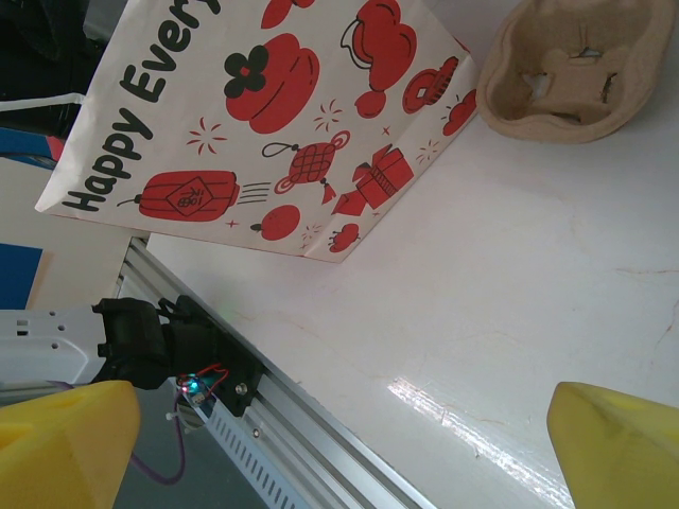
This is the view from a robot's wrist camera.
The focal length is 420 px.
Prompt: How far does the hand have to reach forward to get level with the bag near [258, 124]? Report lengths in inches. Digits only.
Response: 7.3

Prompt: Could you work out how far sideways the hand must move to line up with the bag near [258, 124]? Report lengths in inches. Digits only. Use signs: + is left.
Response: 2.0

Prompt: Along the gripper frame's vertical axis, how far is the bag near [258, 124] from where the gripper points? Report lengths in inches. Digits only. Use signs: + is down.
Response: -1.2

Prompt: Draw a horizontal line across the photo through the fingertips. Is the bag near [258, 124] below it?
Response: no

